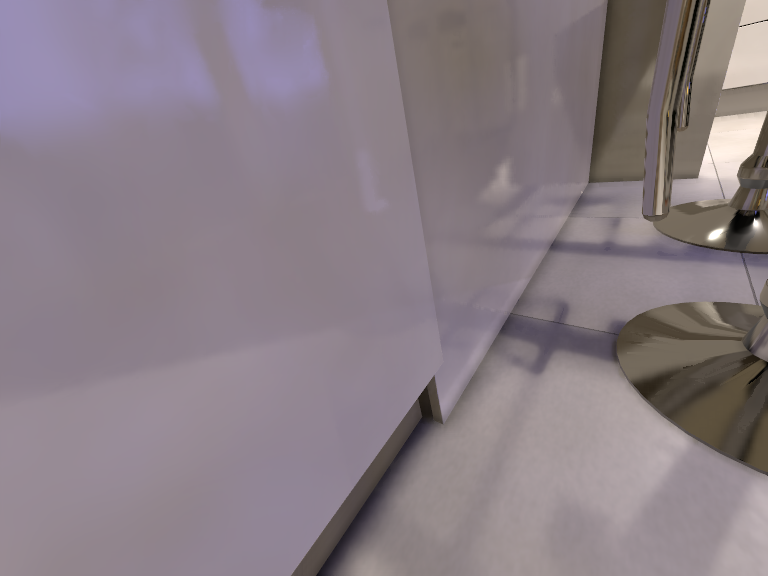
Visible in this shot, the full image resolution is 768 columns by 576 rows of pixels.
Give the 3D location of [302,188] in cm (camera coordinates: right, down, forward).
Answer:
(-5.3, -6.4, 20.3)

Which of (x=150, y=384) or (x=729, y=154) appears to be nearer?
(x=150, y=384)

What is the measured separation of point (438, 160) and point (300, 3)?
219 millimetres

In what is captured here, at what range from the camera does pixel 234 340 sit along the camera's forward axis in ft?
0.60

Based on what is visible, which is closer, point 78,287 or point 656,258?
point 78,287

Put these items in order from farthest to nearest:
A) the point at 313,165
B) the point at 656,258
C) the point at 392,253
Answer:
the point at 656,258
the point at 392,253
the point at 313,165

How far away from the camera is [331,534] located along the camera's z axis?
0.38 metres

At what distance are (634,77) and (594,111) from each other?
0.461ft

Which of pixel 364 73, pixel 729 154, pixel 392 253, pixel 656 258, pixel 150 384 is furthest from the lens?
pixel 729 154

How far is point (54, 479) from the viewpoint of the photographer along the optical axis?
0.13 metres

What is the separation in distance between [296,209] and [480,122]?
1.170 ft

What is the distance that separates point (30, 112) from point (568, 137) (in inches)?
42.98

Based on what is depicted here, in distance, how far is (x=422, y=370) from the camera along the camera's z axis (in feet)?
1.22

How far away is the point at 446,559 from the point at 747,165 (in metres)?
1.08

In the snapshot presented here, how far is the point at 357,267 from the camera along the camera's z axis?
0.840ft

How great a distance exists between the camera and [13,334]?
0.12 meters

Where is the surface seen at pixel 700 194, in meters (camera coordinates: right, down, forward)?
(1.032, -0.305, 1.026)

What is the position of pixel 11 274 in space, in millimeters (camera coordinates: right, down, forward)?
(-134, -5, 113)

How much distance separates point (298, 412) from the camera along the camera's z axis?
23.0cm

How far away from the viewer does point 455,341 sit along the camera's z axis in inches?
19.32

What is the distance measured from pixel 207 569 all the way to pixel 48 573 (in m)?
0.09

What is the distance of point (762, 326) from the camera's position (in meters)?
0.43

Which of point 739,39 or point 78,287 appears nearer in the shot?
point 78,287
